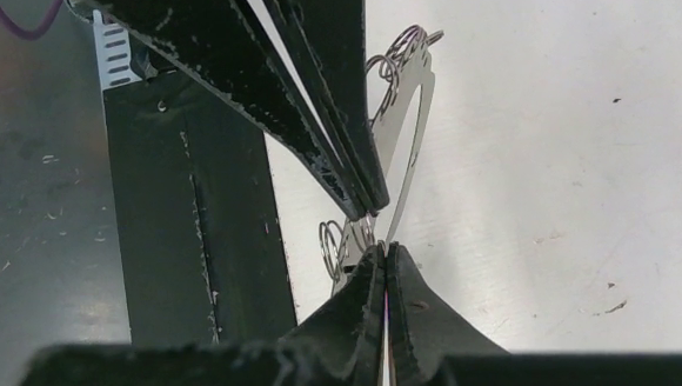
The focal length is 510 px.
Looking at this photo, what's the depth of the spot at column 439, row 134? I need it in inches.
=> 15.3 inches.
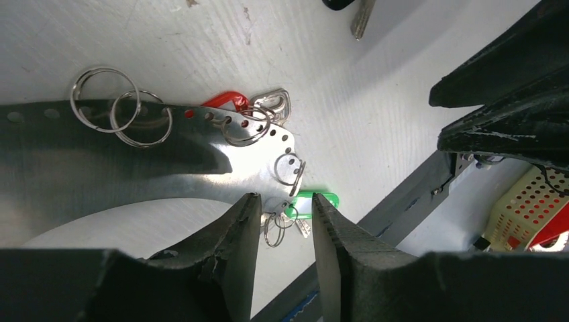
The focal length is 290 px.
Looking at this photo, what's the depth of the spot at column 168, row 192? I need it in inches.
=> 5.7 inches.
